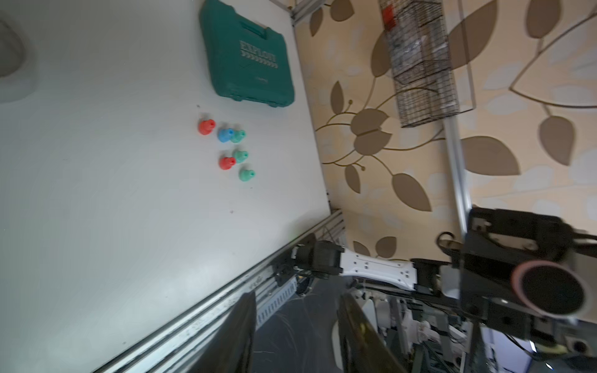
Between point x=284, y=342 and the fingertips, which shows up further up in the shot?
In the shot, the fingertips appear further up.

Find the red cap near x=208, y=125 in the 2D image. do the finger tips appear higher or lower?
The finger tips are lower in the 2D image.

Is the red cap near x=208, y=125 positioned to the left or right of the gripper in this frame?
Left, that's it.

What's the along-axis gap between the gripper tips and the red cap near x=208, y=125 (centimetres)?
Something like 36.9 cm.

